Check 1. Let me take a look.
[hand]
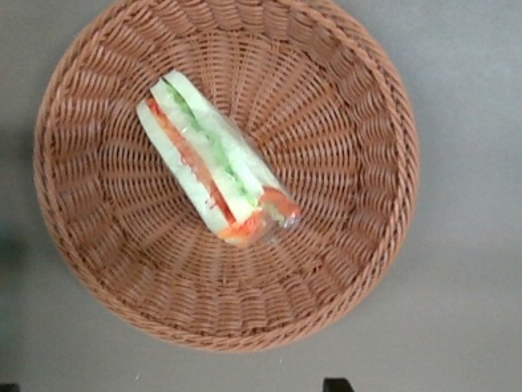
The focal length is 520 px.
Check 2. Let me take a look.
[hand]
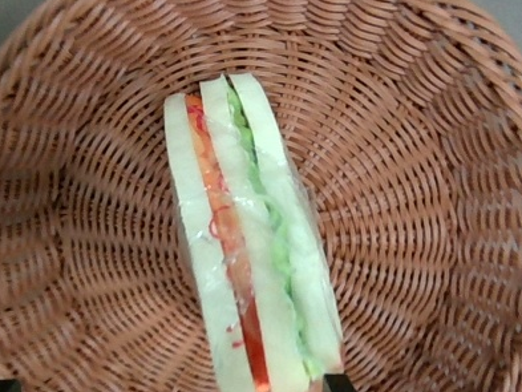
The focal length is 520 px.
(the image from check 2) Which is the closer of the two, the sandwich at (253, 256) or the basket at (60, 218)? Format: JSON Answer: {"result": "sandwich"}
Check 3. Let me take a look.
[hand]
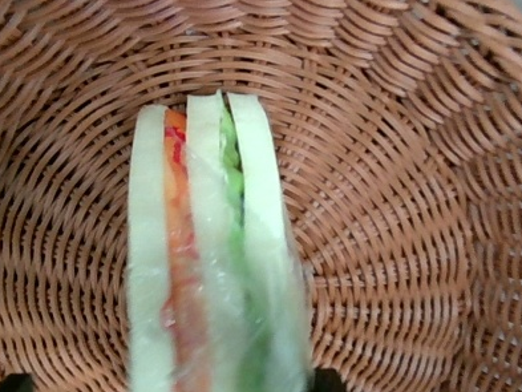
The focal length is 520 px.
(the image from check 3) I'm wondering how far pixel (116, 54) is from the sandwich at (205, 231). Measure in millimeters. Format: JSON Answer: {"result_mm": 90}
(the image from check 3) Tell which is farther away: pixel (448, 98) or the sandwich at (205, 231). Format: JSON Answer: {"result": "pixel (448, 98)"}
